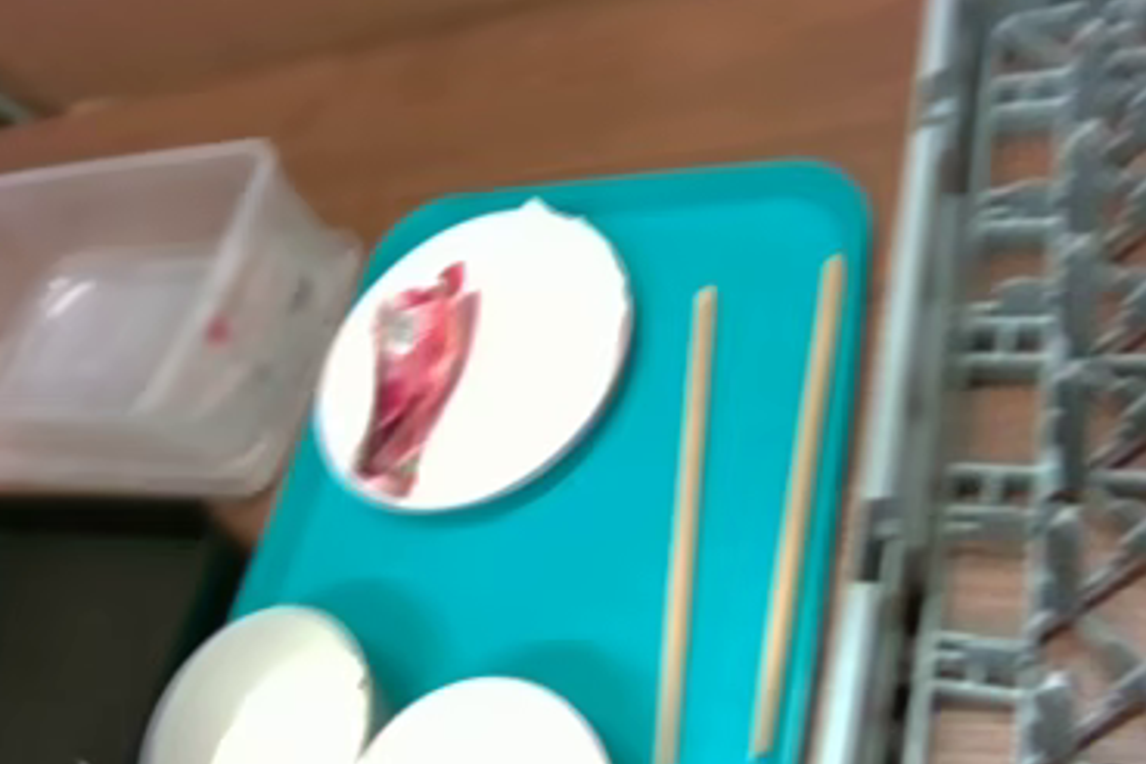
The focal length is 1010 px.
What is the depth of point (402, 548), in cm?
52.5
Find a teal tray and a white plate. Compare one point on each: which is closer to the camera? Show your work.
Teal tray: at (507, 588), depth ≈ 48.8 cm
White plate: at (541, 265), depth ≈ 55.9 cm
Comparison: 48.8 < 55.9
Closer: teal tray
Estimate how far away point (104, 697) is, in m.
0.557
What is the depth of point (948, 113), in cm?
40.3
